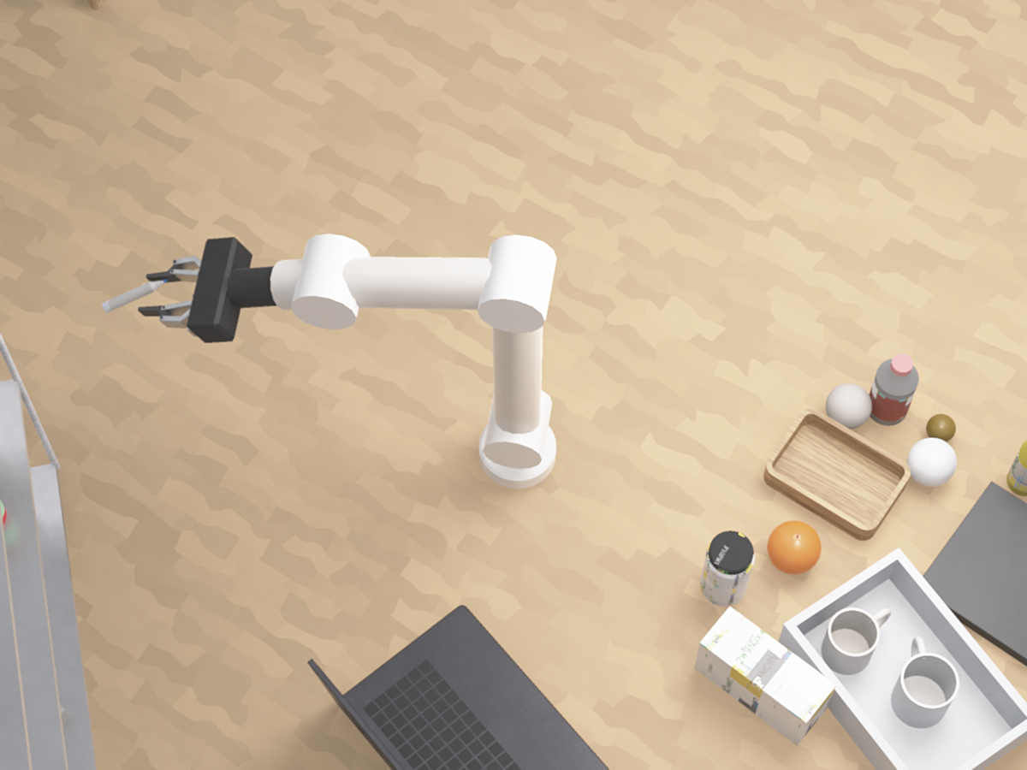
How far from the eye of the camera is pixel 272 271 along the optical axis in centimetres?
268.2

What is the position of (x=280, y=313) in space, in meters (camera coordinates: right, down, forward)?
(-0.351, -0.108, 3.155)

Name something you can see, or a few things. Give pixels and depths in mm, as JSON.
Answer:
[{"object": "bottle", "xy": [893, 390], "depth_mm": 2980}, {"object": "jar", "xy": [727, 568], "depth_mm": 2826}]

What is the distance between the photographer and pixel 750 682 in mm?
2785

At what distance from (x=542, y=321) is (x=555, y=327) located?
1.829ft

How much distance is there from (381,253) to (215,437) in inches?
15.39

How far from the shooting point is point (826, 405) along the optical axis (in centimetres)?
304.1

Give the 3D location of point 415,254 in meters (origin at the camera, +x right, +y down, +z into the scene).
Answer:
(-0.150, -0.200, 3.203)

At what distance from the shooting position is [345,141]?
3.299m

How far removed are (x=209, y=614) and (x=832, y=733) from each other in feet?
2.879

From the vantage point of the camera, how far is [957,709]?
286.5 centimetres

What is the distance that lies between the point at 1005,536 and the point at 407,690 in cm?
87.0

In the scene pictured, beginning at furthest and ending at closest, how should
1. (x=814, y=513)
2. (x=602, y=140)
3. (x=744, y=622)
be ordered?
(x=602, y=140) > (x=814, y=513) > (x=744, y=622)

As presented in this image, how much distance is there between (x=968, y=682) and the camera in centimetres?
288.3

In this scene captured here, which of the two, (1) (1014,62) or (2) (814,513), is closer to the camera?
(2) (814,513)

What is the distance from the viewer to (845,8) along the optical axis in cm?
342.0

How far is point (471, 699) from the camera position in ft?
9.389
